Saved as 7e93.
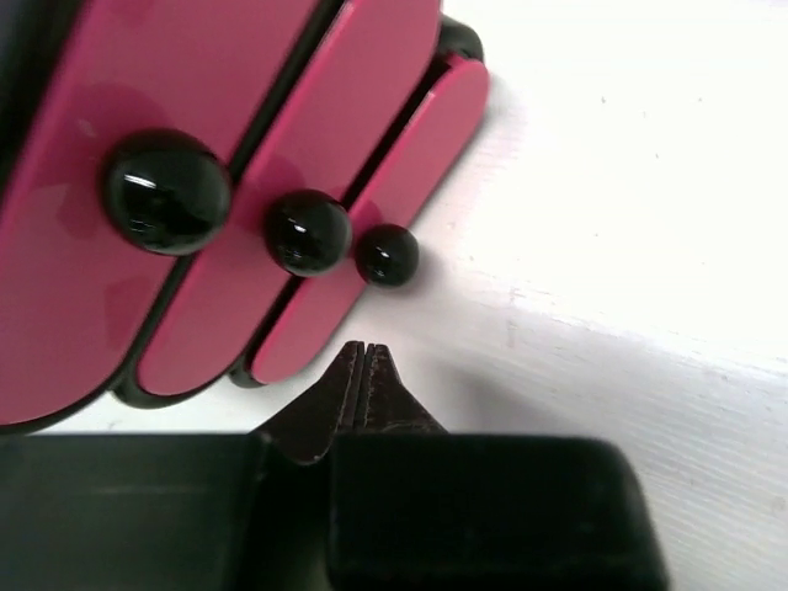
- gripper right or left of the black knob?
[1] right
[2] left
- 1
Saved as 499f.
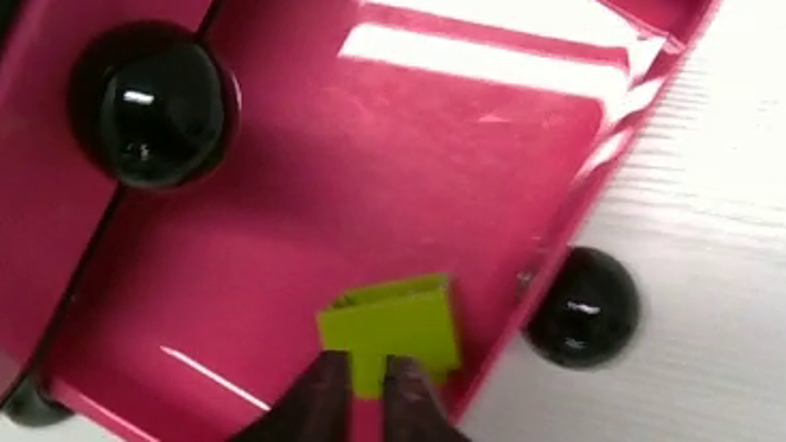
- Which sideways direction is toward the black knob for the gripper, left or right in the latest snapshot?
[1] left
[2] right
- 2
